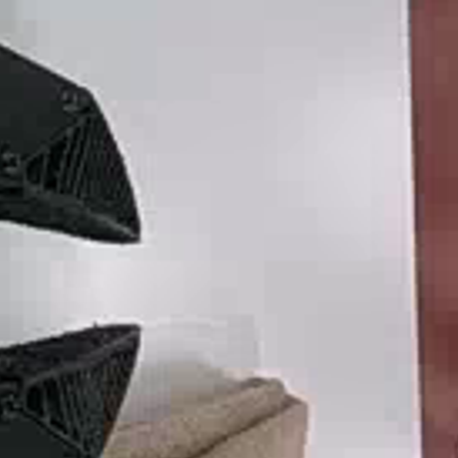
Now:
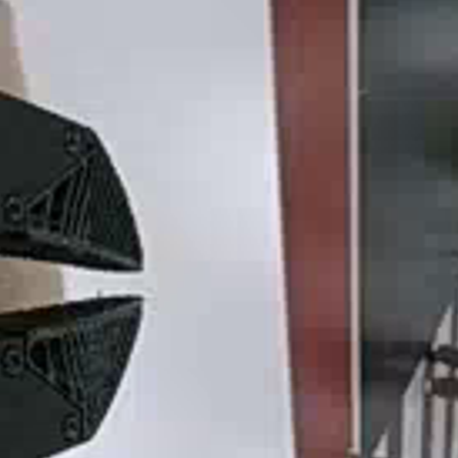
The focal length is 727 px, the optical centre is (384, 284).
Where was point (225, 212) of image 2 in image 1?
[364, 370]
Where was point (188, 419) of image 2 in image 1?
out of view
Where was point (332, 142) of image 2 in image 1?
[450, 134]
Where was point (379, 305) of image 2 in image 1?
out of view
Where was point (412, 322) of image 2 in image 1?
out of view
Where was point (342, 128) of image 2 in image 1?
out of view
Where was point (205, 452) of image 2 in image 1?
out of view
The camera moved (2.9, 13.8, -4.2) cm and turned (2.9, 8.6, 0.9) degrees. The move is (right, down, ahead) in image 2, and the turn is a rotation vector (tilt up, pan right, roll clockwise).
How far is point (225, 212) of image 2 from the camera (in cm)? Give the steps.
Match in image 1: (364, 370)
Lens distortion: small
With the camera's turn undone = (364, 370) rotated by (-2.9, -8.6, -0.9) degrees = (255, 410)
Shift in y = 410 - 212 = 198 px
Pixels from centre = 410 - 284 = 126 px
Depth = (focal length * move down - pixels from centre * move ahead) / shift = (727 * 13.8 - 126 * (-4.2)) / 198 = (10032.6 - (-529.2)) / 198 = 10561.8 / 198 = 53.3 cm
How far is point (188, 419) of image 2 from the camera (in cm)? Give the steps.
Match in image 1: out of view, so can't triangulate
Estimated depth ~ 52.4 cm
